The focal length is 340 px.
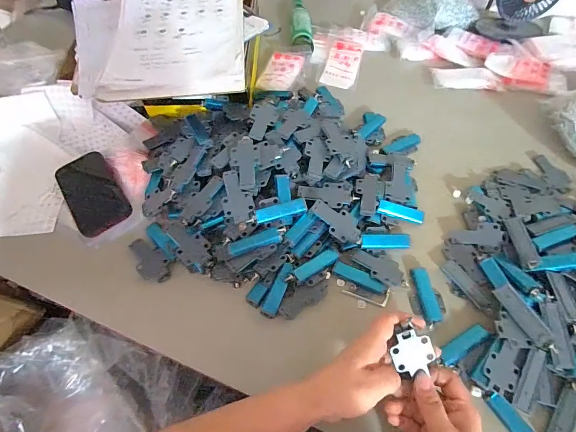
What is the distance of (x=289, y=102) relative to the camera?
1.970 ft

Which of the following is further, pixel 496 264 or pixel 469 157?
pixel 469 157

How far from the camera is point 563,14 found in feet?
2.625

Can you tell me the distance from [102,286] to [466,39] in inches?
34.29

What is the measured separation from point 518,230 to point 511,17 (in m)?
0.515

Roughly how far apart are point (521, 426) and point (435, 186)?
0.341 m

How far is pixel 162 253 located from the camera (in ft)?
1.587

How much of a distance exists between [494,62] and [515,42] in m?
0.076

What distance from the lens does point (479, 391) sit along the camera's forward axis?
39.7cm

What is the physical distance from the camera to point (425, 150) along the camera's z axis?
1.985ft

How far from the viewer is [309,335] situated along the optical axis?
18.07 inches

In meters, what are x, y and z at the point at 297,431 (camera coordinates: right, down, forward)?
(0.010, 0.217, 0.339)

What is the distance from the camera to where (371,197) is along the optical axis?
1.695 ft

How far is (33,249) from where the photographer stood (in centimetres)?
50.5

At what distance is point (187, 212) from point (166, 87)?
0.635ft

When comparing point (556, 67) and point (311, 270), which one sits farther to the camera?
point (556, 67)

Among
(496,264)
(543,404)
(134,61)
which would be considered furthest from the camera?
(134,61)

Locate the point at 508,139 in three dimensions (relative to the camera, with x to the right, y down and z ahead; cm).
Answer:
(40.1, -13.8, 61.1)

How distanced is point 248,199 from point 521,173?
455 mm

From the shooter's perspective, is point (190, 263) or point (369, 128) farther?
point (369, 128)

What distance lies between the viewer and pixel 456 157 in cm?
58.9

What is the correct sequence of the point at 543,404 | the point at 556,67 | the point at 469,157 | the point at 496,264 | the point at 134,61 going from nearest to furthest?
the point at 543,404, the point at 496,264, the point at 134,61, the point at 469,157, the point at 556,67

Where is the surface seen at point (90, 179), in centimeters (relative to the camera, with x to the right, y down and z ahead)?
(-32.8, -6.0, 55.9)
